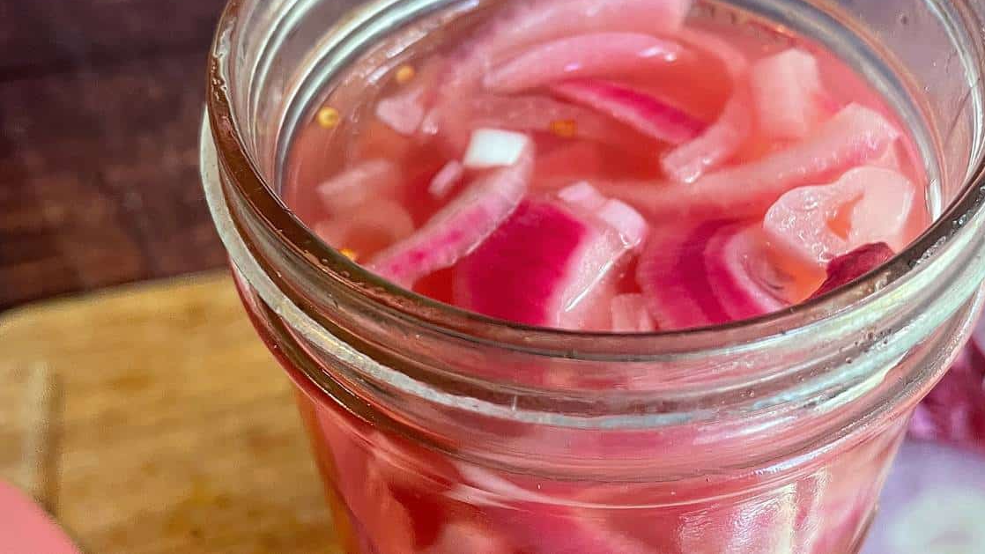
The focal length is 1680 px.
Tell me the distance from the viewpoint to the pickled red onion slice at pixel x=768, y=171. 158 mm.
